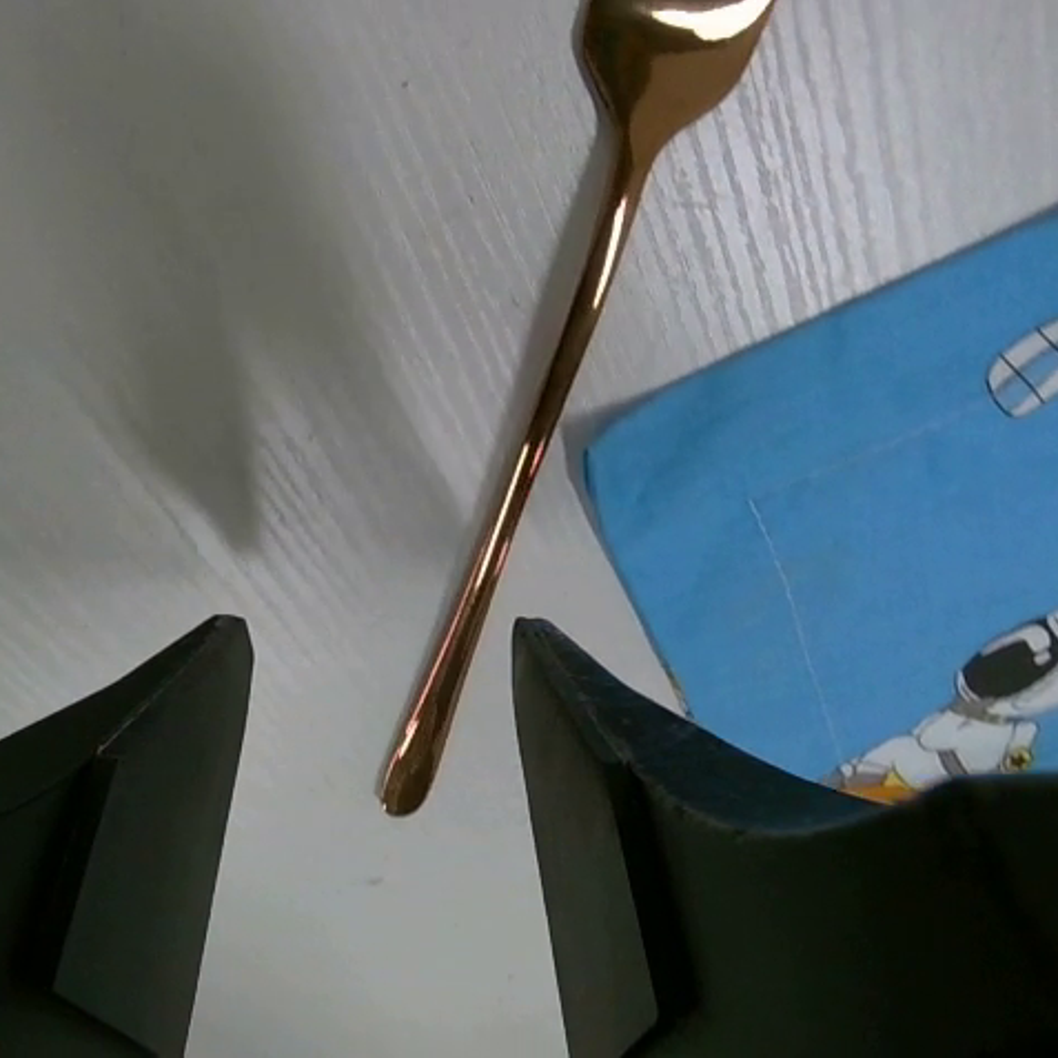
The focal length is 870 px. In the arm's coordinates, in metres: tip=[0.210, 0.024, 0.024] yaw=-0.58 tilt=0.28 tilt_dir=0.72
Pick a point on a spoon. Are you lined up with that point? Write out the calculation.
Spoon: at (664, 54)
Spot straight below the gripper: (368, 567)
Offset right in the picture ≈ 0.042 m
Offset up in the picture ≈ 0.086 m
Picture right, in the arm's axes = (cos(yaw), sin(yaw)) = (cos(-0.58), sin(-0.58)) = (0.836, -0.548)
Picture up, in the arm's axes = (-sin(yaw), cos(yaw)) = (0.548, 0.836)
Move = offset right × picture right + offset up × picture up = 0.042 × (0.836, -0.548) + 0.086 × (0.548, 0.836) = (0.082, 0.049) m
Target = tip + move = (0.210, 0.024) + (0.082, 0.049) = (0.292, 0.073) m
Distance to move = √(0.082² + 0.049²) = 0.096 m
Lined up (within 0.02 m)? 0.096 ≥ 0.02, so no
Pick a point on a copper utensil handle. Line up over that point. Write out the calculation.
Copper utensil handle: at (413, 764)
Spot straight below the gripper: (368, 567)
Offset right in the picture ≈ 0.009 m
Offset up in the picture ≈ -0.059 m
Picture right, in the arm's axes = (cos(yaw), sin(yaw)) = (cos(-0.58), sin(-0.58)) = (0.836, -0.548)
Picture up, in the arm's axes = (-sin(yaw), cos(yaw)) = (0.548, 0.836)
Move = offset right × picture right + offset up × picture up = 0.009 × (0.836, -0.548) + (-0.059) × (0.548, 0.836) = (-0.025, -0.054) m
Target = tip + move = (0.210, 0.024) + (-0.025, -0.054) = (0.185, -0.030) m
Distance to move = √((-0.025)² + (-0.054)²) = 0.060 m
Lined up already (within 0.02 m)? 0.060 ≥ 0.02, so no
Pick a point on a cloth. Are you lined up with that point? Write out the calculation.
Cloth: at (857, 515)
Spot straight below the gripper: (368, 567)
Offset right in the picture ≈ 0.093 m
Offset up in the picture ≈ 0.007 m
Picture right, in the arm's axes = (cos(yaw), sin(yaw)) = (cos(-0.58), sin(-0.58)) = (0.836, -0.548)
Picture up, in the arm's axes = (-sin(yaw), cos(yaw)) = (0.548, 0.836)
Move = offset right × picture right + offset up × picture up = 0.093 × (0.836, -0.548) + 0.007 × (0.548, 0.836) = (0.082, -0.045) m
Target = tip + move = (0.210, 0.024) + (0.082, -0.045) = (0.292, -0.021) m
Distance to move = √(0.082² + (-0.045)²) = 0.094 m
Lined up (within 0.02 m)? 0.094 ≥ 0.02, so no
